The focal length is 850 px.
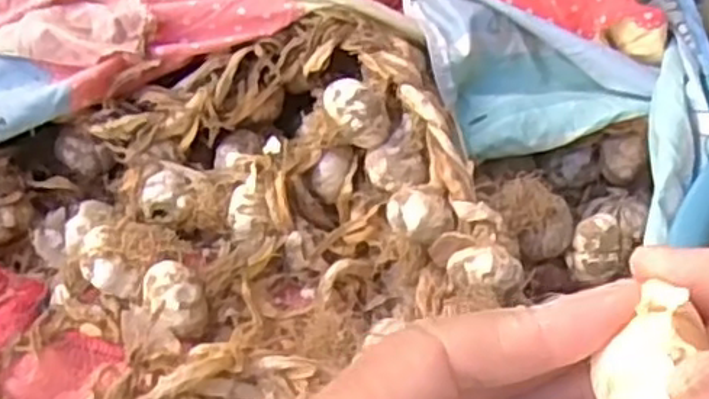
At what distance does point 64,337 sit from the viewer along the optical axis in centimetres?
59.2

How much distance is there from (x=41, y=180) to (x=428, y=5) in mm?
354

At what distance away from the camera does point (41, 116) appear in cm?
64.6

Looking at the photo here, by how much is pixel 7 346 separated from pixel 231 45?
27.9 centimetres

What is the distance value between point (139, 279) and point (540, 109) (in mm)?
337

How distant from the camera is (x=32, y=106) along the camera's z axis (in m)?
0.641

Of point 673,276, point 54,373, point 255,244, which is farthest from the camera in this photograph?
point 255,244

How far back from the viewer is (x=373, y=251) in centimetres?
65.0

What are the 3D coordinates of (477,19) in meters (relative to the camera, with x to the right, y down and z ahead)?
(0.102, -0.149, 0.708)

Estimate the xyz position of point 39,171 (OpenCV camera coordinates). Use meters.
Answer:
(-0.258, -0.023, 0.705)

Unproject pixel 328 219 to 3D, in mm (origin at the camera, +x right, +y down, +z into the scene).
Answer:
(-20, 16, 665)

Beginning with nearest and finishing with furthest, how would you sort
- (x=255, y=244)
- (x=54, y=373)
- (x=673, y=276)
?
(x=673, y=276) < (x=54, y=373) < (x=255, y=244)

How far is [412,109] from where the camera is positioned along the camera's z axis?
637 millimetres

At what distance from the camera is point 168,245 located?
61.5 centimetres

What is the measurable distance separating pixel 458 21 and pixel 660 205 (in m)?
0.223

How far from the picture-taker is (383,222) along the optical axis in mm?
646

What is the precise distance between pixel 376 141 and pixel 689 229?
0.770ft

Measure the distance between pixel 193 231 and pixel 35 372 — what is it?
0.508 feet

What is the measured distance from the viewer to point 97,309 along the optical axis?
0.618 meters

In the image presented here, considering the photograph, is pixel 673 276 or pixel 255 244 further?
pixel 255 244

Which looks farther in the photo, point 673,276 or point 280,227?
point 280,227

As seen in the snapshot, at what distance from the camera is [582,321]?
177mm
